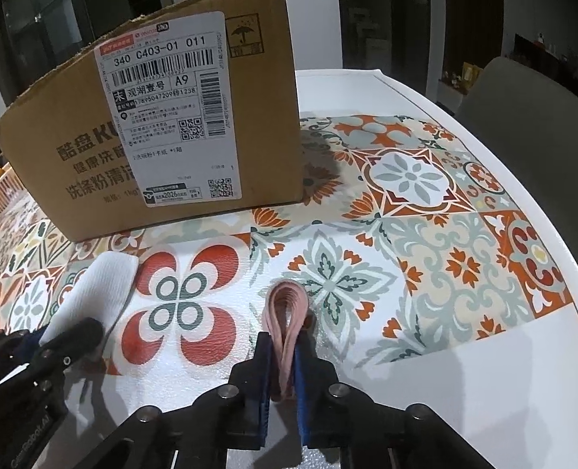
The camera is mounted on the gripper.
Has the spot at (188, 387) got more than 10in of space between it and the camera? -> No.
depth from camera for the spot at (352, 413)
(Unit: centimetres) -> 6.2cm.
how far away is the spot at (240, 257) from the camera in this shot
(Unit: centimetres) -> About 16.5cm.
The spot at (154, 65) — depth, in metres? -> 0.106m or so.
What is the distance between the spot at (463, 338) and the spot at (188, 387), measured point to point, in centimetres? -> About 14.7cm.
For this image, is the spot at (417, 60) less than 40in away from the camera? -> No.
